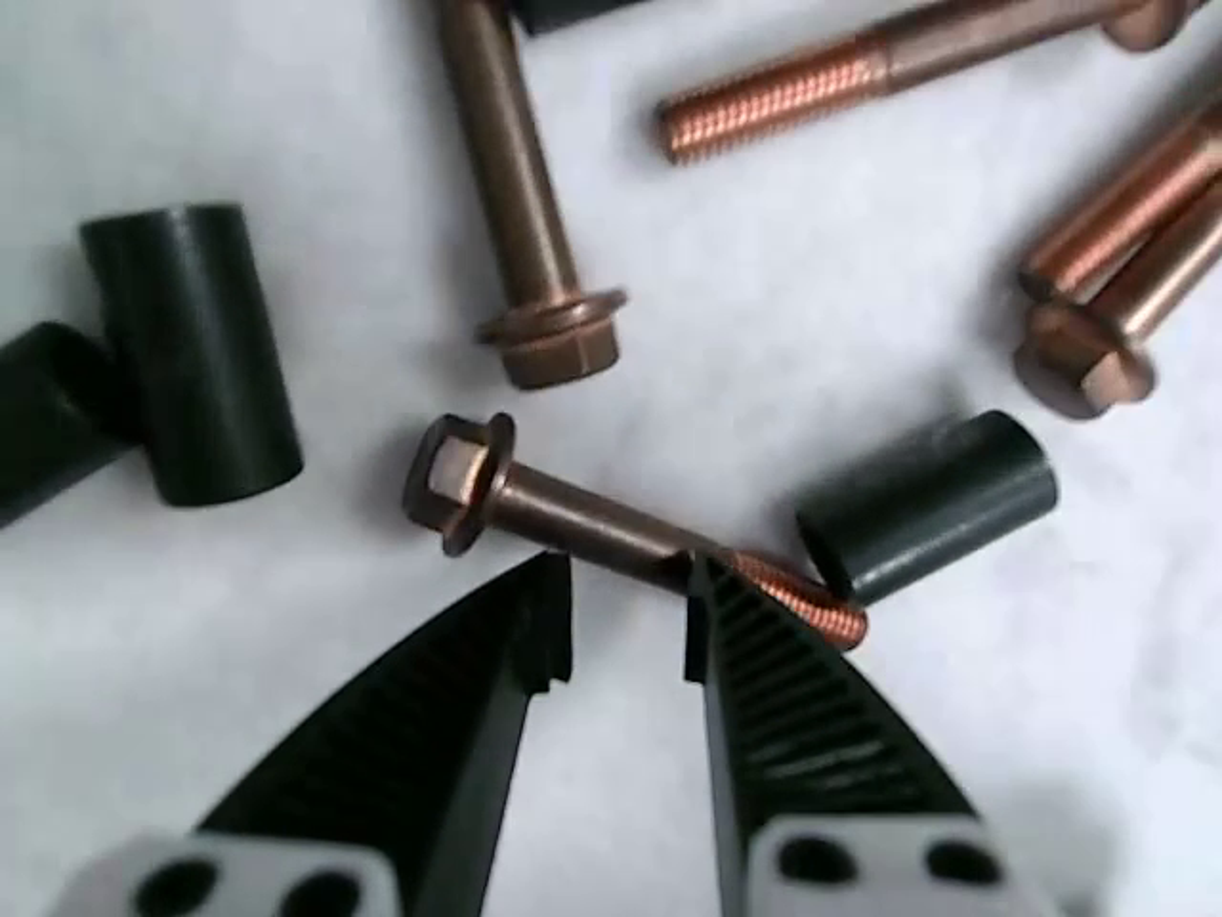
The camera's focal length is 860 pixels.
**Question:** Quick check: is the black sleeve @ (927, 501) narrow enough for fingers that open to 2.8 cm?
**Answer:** Yes

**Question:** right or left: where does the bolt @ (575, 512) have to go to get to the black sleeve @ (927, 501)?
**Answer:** Right

